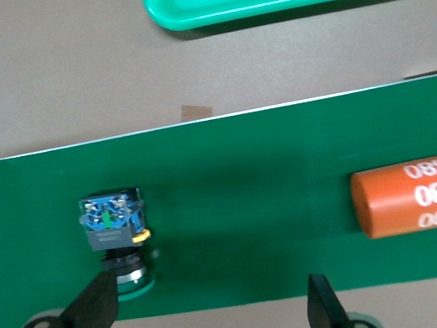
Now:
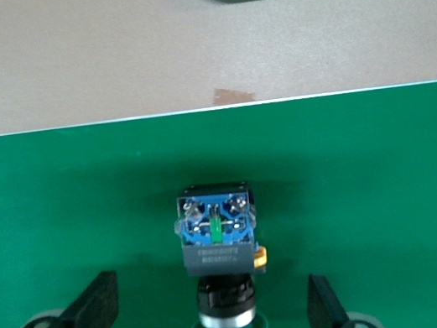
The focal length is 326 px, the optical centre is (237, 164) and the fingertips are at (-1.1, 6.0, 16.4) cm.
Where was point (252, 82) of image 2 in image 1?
[209, 98]
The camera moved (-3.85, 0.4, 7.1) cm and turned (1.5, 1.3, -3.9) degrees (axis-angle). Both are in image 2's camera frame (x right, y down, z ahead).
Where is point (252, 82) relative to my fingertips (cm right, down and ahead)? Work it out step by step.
In image 1: (209, 98)
Lens distortion: small
Without the rotation = (209, 98) rotated by (-1.5, -1.3, 3.9) degrees = (206, 105)
Disparity in x = 206 - 252 = -46 px
Pixels from centre = 206 - 237 = -31 px
Depth = (focal length × move right - pixels from centre × move ahead) / disparity = (326 × (-3.85) - (-31) × 7.1) / (-46) = (-1255.1 - (-220.1)) / (-46) = -1035 / (-46) = 22.5 cm
Right of the camera = (x - centre x) × depth / focal length = (252 - 237) × 22.5 / 326 = 1.0 cm
Down from the camera = (y - centre y) × depth / focal length = (82 - 164) × 22.5 / 326 = -5.7 cm
From the fingertips = (right, down, depth) - fingertips = (1.0, -5.7, 22.5) - (-1.1, 6.0, 16.4) = (2.1, -11.7, 6.1) cm
Would the fingertips close on that exact spot? no
